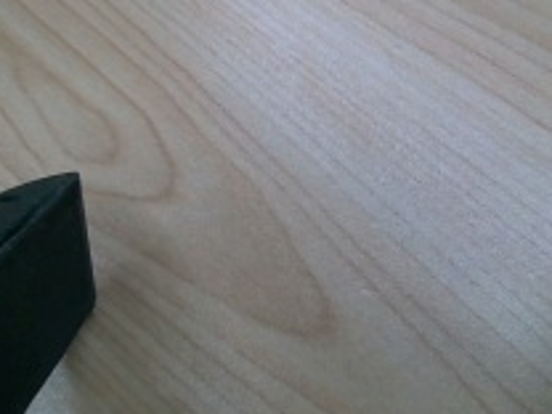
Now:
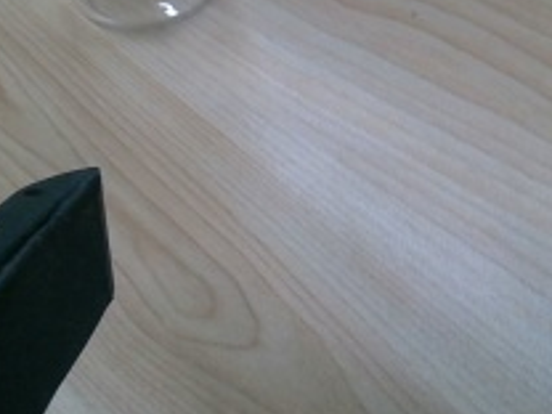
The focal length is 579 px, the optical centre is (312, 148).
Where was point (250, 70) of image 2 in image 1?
out of view
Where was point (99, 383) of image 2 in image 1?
out of view
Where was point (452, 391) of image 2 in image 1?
[432, 253]
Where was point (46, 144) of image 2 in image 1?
out of view
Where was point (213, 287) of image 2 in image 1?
[116, 125]
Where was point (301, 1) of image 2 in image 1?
out of view
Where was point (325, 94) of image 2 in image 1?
out of view
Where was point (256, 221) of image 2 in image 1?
[178, 44]
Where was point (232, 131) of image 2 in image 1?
out of view
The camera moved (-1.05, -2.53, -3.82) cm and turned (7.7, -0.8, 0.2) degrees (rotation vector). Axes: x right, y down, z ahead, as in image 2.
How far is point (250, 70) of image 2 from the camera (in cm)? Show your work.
Match in image 1: out of view, so can't triangulate
Depth ≈ 19.2 cm
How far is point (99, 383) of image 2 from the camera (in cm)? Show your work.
Match in image 1: out of view, so can't triangulate
Depth ≈ 13.5 cm
